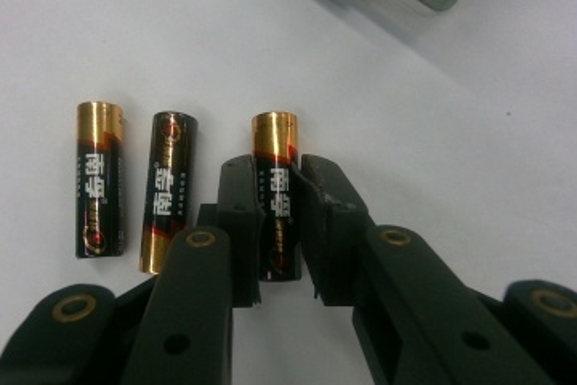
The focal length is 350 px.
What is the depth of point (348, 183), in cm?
8.4
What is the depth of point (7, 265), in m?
0.121
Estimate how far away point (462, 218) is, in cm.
10.6
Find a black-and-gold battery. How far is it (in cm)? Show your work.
Location: (273, 124)
Edge pixels: (274, 112), (278, 279)
Size in pixels = √((278 - 274)² + (279 - 112)²) = 167 px
Real size ≈ 4.5 cm
Distance = focal length · real size / size in pixels = 350 · 4.5 / 167 = 9.4 cm
